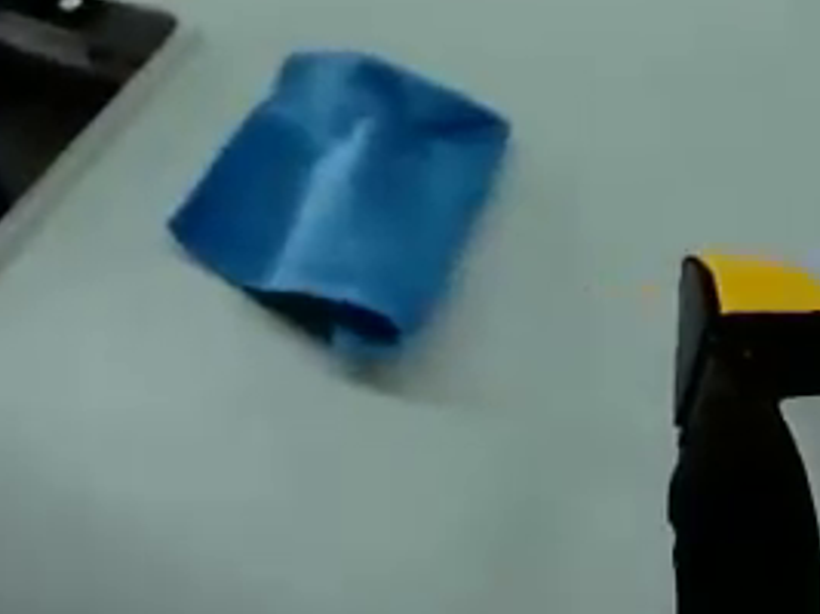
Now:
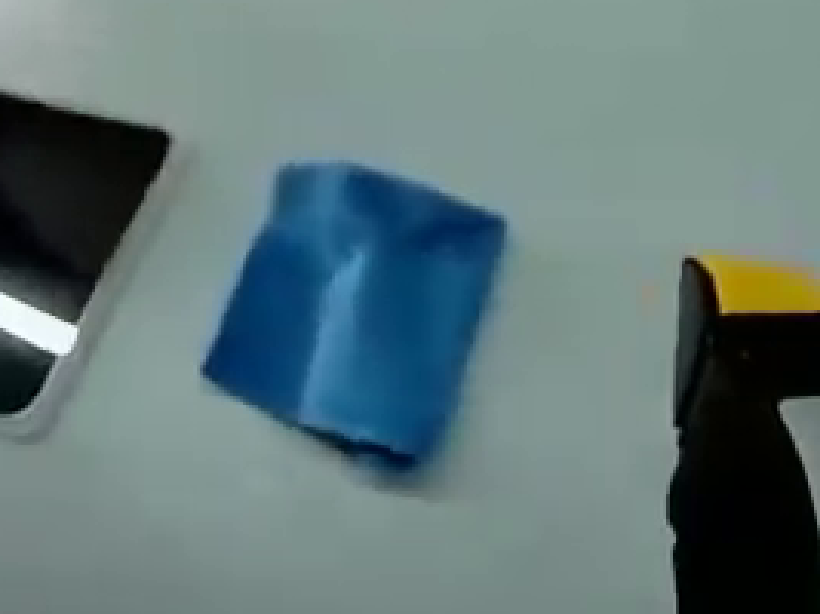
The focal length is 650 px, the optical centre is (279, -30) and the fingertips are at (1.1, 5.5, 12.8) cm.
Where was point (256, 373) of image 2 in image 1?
[229, 237]
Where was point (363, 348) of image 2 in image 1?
[351, 222]
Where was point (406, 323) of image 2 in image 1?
[400, 203]
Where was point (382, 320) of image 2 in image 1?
[375, 197]
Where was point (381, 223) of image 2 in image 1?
[387, 104]
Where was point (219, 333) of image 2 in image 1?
[194, 195]
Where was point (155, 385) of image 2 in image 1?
[116, 241]
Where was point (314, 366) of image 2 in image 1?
[294, 238]
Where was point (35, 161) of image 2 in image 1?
[28, 32]
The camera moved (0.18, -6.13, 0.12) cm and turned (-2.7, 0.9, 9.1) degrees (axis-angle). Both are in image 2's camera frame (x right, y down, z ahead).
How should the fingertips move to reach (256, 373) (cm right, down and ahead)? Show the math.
In image 1: (229, 237)
Lens distortion: too large to triangulate
Depth by eye: about 19.3 cm
Right of the camera: about -0.8 cm
Down from the camera: about 13.9 cm
From the fingertips = (right, down, depth) - fingertips = (-0.8, 13.9, 19.3) - (1.1, 5.5, 12.8) = (-1.9, 8.4, 6.5) cm
Between the fingers? no
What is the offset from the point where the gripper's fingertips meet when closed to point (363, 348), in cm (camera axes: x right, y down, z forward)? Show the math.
In image 1: (351, 222)
Lens distortion: too large to triangulate
Depth by eye: about 18.2 cm
Right of the camera: about 2.7 cm
Down from the camera: about 12.2 cm
From the fingertips = (right, down, depth) - fingertips = (2.7, 12.2, 18.2) - (1.1, 5.5, 12.8) = (1.6, 6.7, 5.4) cm
Between the fingers? no
